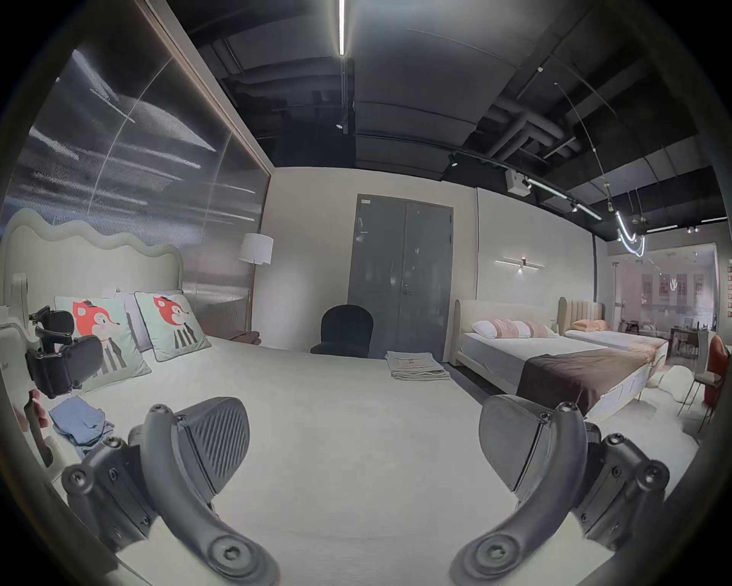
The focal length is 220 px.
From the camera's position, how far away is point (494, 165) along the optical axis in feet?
9.74

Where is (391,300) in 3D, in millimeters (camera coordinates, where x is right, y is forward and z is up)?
(346, 2907, -78)

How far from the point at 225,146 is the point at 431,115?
2.14 m

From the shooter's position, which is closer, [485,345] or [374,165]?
[485,345]

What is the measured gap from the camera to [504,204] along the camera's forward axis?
2.96m

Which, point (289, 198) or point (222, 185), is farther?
point (289, 198)

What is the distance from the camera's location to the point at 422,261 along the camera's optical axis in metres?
2.93

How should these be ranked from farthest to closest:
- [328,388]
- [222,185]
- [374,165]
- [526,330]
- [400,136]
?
[374,165]
[526,330]
[400,136]
[222,185]
[328,388]

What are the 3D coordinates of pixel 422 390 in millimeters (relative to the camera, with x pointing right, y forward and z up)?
(251, 884, -427)

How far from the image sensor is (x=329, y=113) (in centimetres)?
260.8

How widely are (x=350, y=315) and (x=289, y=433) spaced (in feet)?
5.04

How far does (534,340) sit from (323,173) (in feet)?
12.02

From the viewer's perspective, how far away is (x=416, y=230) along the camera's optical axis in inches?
114.89

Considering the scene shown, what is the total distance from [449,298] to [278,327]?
2.41 meters

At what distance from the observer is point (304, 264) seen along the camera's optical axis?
2.81 metres

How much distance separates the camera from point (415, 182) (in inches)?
114.43

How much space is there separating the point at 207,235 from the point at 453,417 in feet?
7.68

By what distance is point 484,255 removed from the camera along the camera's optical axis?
2.94 m

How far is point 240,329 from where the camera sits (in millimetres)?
2443

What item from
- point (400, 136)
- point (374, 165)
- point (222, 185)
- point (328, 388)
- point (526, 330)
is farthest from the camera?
point (374, 165)

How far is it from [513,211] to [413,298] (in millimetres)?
2369

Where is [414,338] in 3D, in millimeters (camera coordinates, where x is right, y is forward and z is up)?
(682, 2935, -617)

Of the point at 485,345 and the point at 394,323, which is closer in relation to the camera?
the point at 485,345
